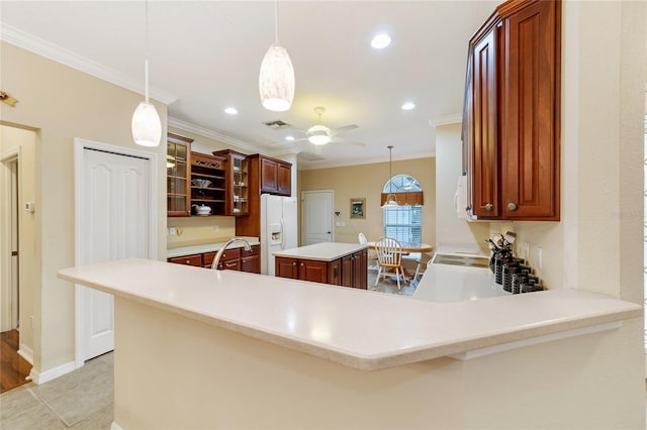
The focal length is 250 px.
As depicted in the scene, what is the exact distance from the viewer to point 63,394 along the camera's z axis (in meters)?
1.97

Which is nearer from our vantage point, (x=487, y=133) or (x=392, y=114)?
(x=487, y=133)

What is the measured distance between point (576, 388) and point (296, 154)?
5.66m

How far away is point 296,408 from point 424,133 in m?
4.59

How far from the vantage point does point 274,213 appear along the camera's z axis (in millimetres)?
4816

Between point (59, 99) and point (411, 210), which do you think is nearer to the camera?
point (59, 99)

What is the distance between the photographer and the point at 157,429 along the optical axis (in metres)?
1.31

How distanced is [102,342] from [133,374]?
158cm

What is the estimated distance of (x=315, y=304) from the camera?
83 cm

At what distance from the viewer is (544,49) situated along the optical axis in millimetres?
1039

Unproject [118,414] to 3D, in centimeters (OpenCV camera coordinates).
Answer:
(-123, 120, 151)

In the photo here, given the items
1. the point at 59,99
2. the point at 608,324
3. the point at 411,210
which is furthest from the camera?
the point at 411,210

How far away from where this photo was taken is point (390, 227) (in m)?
6.31

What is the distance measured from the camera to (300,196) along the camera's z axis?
732cm

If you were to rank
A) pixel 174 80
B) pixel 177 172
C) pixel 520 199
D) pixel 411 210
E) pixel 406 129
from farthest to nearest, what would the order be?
pixel 411 210 → pixel 406 129 → pixel 177 172 → pixel 174 80 → pixel 520 199

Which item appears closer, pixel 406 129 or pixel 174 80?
pixel 174 80

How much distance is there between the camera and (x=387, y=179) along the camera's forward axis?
20.6 ft

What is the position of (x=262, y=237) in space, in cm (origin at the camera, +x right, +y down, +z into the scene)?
(-113, 42, 465)

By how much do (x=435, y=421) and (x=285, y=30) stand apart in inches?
95.7

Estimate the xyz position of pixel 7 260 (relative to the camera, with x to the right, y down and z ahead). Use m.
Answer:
(-3.64, 0.53, 2.91)

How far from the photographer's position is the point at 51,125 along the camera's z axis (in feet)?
7.08

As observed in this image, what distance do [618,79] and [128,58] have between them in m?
3.24

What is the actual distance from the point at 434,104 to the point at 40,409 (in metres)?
4.73
